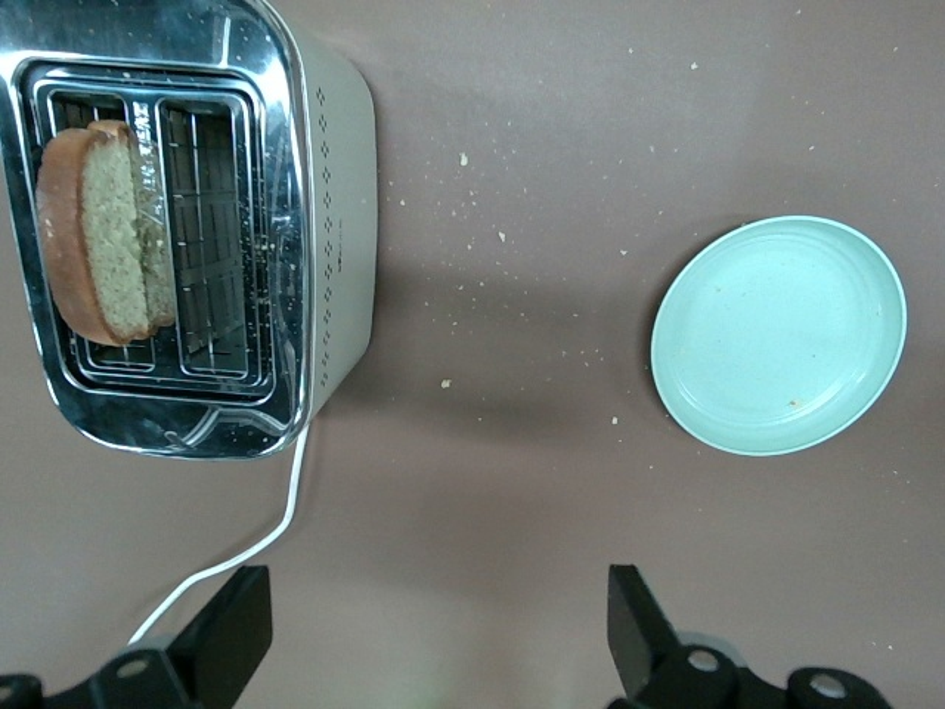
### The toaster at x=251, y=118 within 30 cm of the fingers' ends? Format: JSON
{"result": true}

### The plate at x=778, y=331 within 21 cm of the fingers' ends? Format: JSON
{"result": false}

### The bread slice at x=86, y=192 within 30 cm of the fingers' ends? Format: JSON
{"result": true}

